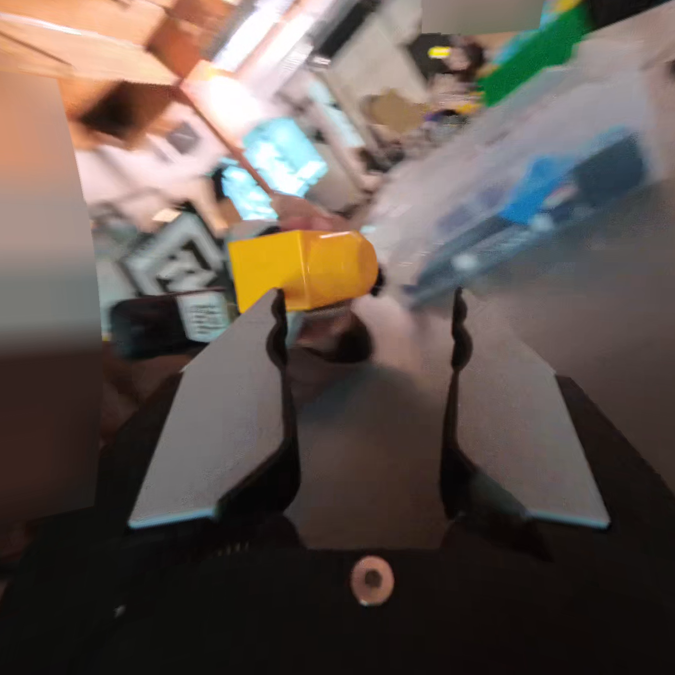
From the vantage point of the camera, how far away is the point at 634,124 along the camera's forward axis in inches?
10.03

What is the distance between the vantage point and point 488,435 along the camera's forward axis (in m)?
0.073

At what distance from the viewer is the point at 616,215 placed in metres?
0.280

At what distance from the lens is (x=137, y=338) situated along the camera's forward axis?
276 millimetres

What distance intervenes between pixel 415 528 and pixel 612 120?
12.56 inches

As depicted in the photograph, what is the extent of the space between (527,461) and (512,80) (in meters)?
1.243

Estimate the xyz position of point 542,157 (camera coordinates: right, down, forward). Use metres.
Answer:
(0.172, -0.150, 0.287)

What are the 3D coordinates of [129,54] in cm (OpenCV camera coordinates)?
(-222.2, -311.3, 420.4)

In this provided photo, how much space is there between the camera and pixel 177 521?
64 millimetres

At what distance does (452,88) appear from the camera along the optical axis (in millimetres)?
4164

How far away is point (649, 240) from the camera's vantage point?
235 mm

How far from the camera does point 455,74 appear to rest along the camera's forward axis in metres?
4.468

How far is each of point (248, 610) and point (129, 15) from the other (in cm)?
553.5

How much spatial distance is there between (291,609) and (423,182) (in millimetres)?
555

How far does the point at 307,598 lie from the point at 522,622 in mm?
27

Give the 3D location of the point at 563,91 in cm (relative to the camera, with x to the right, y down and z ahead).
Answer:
(26.6, -28.7, 39.8)

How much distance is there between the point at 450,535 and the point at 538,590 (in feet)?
0.045

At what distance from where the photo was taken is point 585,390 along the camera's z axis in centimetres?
19.0
